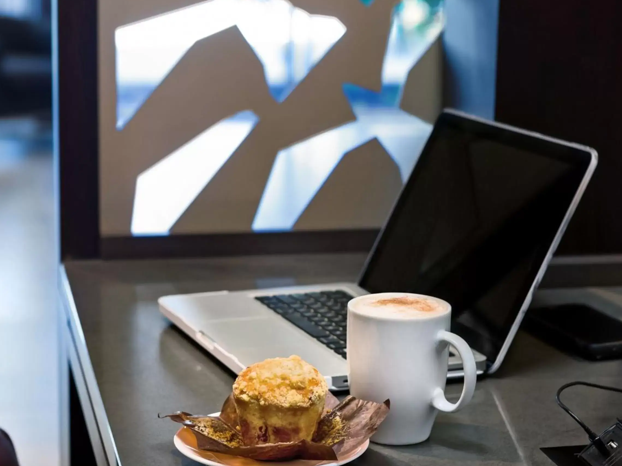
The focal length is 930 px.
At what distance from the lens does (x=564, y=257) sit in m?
1.40

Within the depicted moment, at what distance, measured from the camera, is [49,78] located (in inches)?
72.1

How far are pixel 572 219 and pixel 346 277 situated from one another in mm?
352

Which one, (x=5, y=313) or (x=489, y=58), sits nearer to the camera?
(x=489, y=58)

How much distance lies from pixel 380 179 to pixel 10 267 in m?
0.87

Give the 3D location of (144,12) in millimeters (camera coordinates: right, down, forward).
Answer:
(-246, -325, 1376)

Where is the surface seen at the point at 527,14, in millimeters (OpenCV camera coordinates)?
(306, -309, 1320)

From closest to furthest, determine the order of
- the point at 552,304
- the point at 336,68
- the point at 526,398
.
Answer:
1. the point at 526,398
2. the point at 552,304
3. the point at 336,68

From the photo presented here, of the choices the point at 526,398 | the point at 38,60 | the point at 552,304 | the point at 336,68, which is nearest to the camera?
the point at 526,398

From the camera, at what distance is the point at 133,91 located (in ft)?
4.58

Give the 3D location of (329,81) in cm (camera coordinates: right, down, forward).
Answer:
(3, -24, 146)

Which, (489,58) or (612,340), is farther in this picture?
(489,58)

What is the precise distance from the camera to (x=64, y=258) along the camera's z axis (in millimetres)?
1419

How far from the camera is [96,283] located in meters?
1.30

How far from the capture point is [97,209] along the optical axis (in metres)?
1.41

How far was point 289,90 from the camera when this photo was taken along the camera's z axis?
57.0 inches

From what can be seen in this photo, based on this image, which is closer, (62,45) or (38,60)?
(62,45)

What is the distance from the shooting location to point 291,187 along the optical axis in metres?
1.48

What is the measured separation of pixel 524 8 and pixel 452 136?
0.26 m

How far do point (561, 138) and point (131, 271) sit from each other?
66 centimetres

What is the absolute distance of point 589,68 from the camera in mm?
1350

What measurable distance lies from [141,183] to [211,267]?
0.17m

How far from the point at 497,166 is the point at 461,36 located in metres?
0.41
